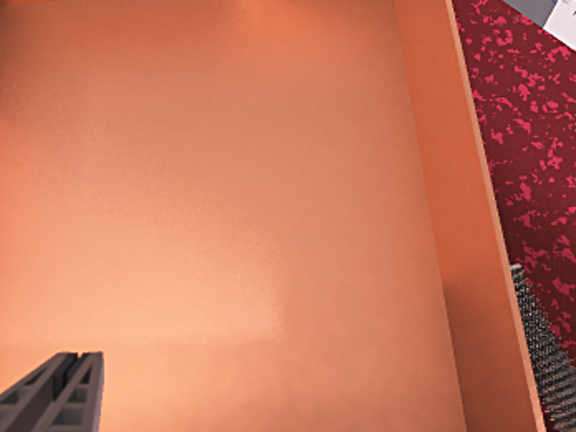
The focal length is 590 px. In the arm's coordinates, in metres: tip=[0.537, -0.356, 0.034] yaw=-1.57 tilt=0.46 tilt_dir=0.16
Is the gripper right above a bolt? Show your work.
Bolt: at (565, 389)
Going straight down, the gripper lands at: (170, 387)
Error right in the image ~ 0.161 m
Error up in the image ~ -0.006 m
Image right, in the arm's axes = (cos(yaw), sin(yaw)) = (cos(-1.57), sin(-1.57)) = (0.001, -1.000)
Image up, in the arm's axes = (-sin(yaw), cos(yaw)) = (1.000, 0.001)
Move = error right * image right + error up * image up = 0.161 * (0.001, -1.000) + (-0.006) * (1.000, 0.001) = (-0.006, -0.161) m
Target = tip + move = (0.537, -0.356) + (-0.006, -0.161) = (0.531, -0.517) m
Length of the move = sqrt((-0.006)**2 + (-0.161)**2) = 0.161 m
Lined up (within 0.02 m)? 0.161 >= 0.02, so no
